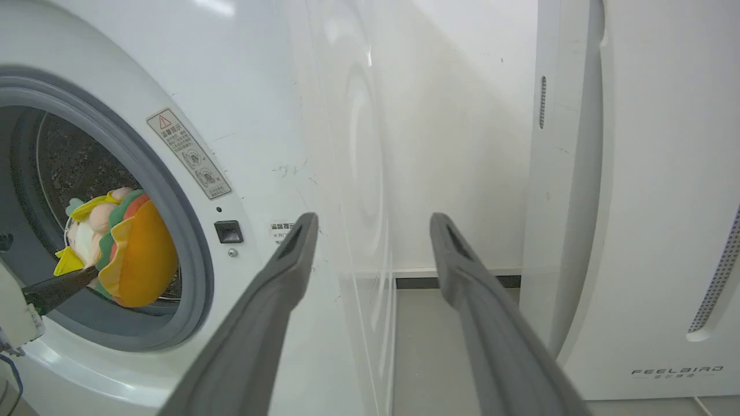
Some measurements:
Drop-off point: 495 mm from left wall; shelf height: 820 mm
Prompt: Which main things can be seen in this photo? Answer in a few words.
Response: Washing machine, colorful plush items, white FEELBIRD appliance, gripper fingers

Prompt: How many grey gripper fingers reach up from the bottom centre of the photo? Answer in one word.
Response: Two

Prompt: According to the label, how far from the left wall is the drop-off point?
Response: The drop-off point is 495 mm from the left wall.

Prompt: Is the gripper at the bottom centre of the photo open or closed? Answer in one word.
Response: Open

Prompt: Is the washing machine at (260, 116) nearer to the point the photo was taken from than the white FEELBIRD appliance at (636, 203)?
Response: yep

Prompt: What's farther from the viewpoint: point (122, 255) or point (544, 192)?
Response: point (544, 192)

